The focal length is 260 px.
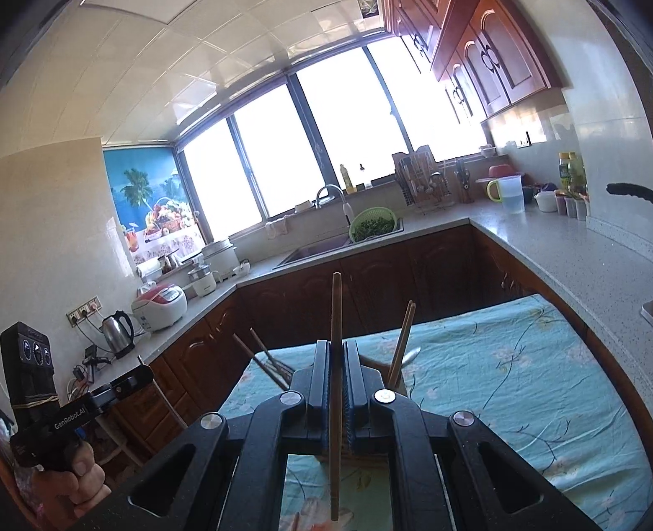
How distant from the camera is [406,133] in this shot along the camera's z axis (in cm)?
189.9

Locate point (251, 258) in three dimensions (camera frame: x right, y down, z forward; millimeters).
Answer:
(-681, -69, 2278)

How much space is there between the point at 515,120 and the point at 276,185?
79.57 inches

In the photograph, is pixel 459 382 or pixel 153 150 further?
pixel 153 150

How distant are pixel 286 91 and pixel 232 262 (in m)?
1.58

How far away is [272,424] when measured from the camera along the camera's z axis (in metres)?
0.06

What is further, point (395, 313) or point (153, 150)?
point (153, 150)

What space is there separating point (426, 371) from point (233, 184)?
93.94 inches

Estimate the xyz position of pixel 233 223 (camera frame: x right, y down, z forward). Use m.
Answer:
(-0.922, -0.426, 2.423)

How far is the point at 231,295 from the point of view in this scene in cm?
150.5

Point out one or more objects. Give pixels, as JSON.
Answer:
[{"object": "chopstick", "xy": [336, 370]}]

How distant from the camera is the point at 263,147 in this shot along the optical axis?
2.15 meters

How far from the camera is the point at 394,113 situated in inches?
72.69

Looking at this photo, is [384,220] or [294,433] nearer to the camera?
[294,433]

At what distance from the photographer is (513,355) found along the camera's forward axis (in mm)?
329

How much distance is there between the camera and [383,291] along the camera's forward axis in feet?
4.36

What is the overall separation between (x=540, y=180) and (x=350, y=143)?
1.51m

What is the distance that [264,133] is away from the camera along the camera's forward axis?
2.10 m
